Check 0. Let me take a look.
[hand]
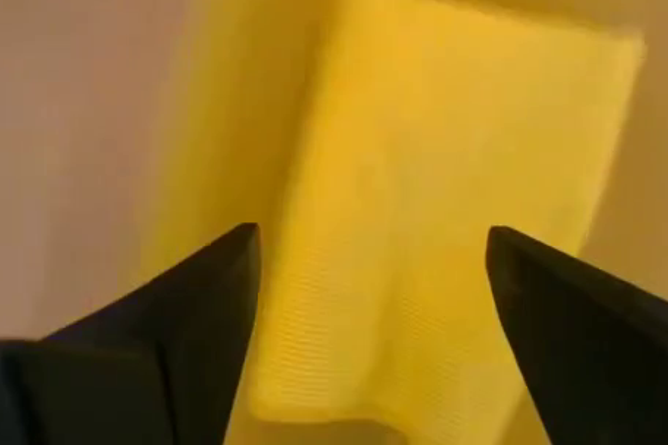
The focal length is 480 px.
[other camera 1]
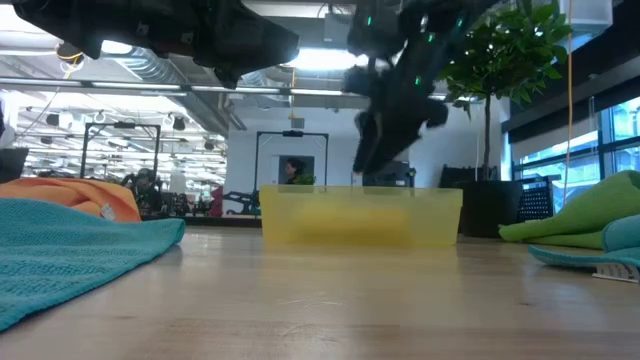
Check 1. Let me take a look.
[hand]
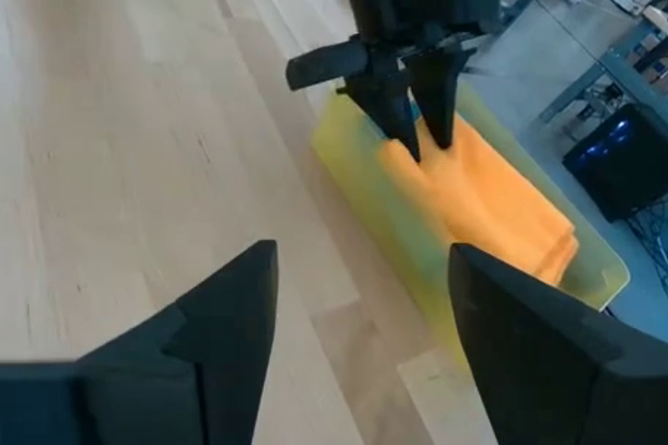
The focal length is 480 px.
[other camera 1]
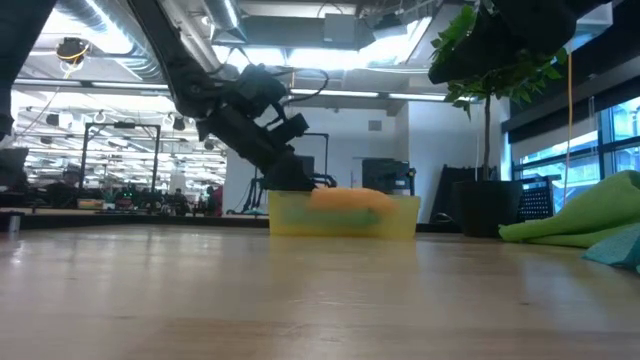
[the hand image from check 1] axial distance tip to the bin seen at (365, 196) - 10.1 in
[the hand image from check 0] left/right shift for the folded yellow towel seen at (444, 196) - right: 1.4 in
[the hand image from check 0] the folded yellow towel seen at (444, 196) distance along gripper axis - 3.1 in
